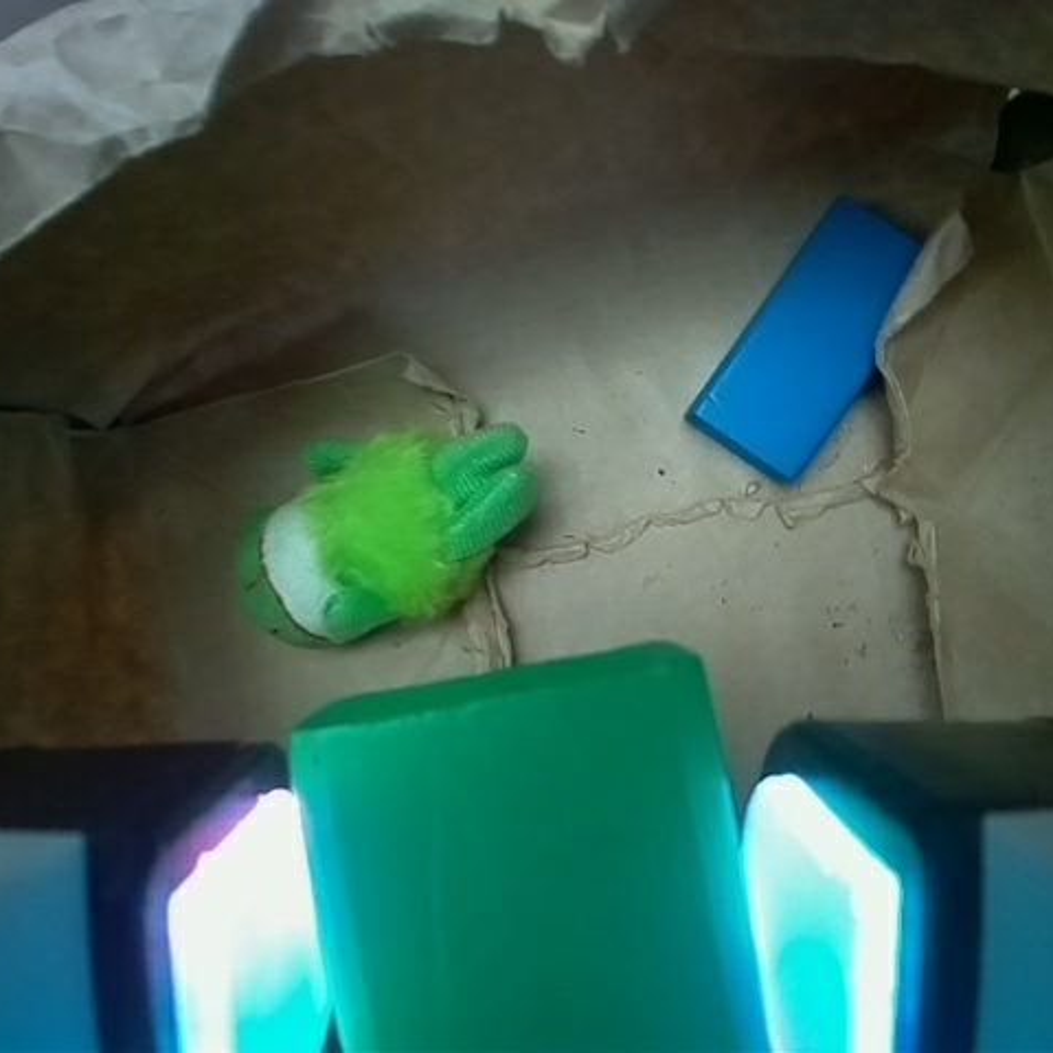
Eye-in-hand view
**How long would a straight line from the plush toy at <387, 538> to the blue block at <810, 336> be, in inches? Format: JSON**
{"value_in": 4.6}

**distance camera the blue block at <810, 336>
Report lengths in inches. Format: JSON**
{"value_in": 7.1}

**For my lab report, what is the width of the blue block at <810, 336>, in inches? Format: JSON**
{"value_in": 1.3}

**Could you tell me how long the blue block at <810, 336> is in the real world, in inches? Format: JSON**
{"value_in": 2.8}

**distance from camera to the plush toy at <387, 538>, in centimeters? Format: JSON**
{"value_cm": 16.5}

